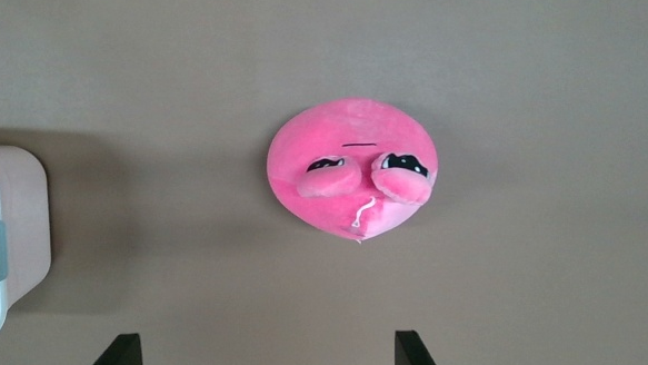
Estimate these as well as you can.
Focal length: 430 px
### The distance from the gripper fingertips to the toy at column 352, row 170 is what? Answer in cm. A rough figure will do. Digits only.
24

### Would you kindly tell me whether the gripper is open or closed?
The gripper is open.

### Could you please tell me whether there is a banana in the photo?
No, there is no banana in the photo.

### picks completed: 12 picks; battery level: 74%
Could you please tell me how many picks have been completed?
12 picks

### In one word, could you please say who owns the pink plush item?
Unknown

